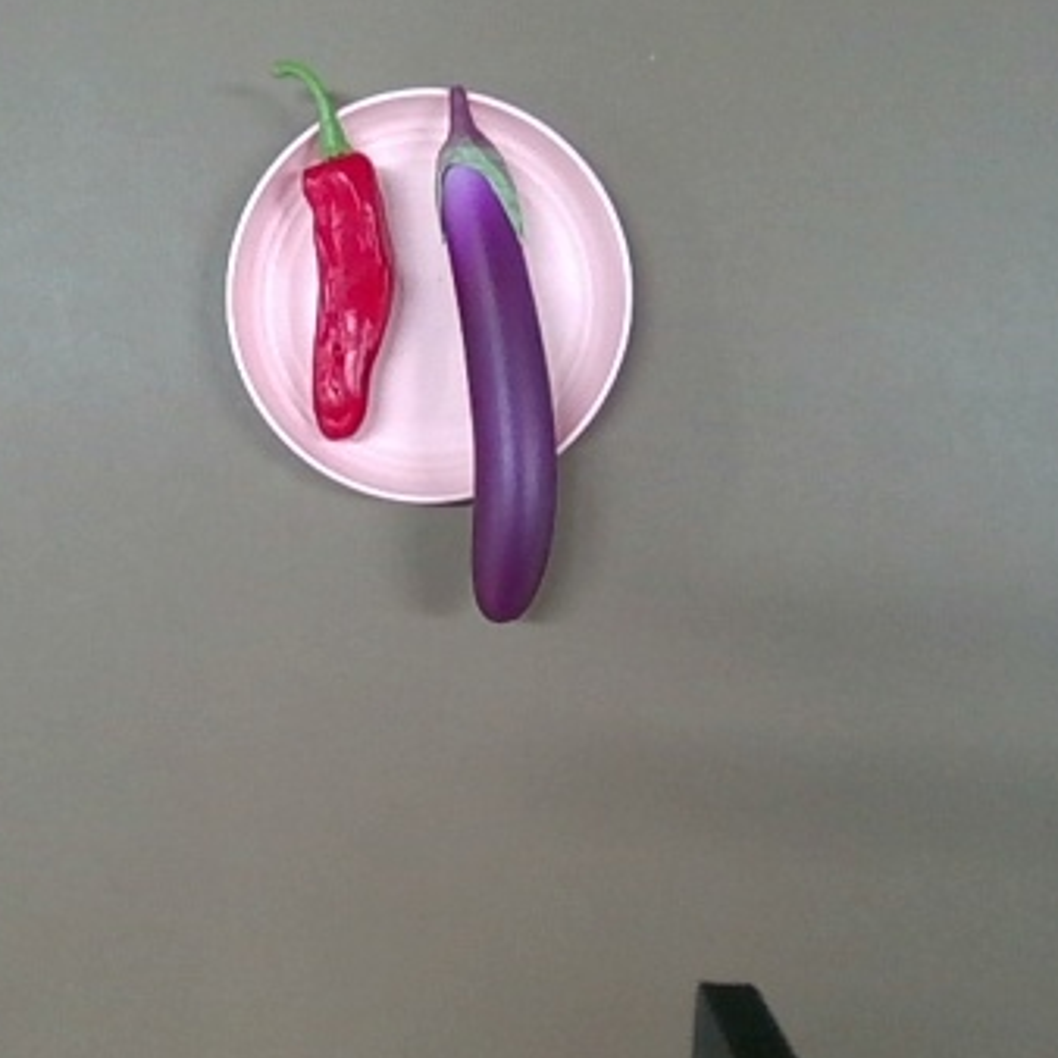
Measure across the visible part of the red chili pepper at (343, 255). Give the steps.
Actual span ≈ 15.3 cm
Edges: (326, 96), (362, 420)
Span in pixels = √((362 - 326)² + (420 - 96)²) = 326 px
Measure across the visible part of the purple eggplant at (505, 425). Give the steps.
Actual span ≈ 22.2 cm
Edges: (479, 133), (523, 610)
Span in pixels = √((523 - 479)² + (610 - 133)²) = 479 px
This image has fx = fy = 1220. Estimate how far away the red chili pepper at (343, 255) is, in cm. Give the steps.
Depth = focal length · actual span / span in pixels = 1220 · 15.3 / 326 = 57.3 cm
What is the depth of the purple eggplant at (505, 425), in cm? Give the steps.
Depth = focal length · actual span / span in pixels = 1220 · 22.2 / 479 = 56.5 cm
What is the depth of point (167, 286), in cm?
61.7
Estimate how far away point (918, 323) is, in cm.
60.8
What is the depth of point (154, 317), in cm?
61.9
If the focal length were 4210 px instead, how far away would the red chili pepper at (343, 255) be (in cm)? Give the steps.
Depth = focal length · actual span / span in pixels = 4210 · 15.3 / 326 = 197.6 cm
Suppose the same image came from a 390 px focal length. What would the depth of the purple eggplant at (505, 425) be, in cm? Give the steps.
Depth = focal length · actual span / span in pixels = 390 · 22.2 / 479 = 18.1 cm
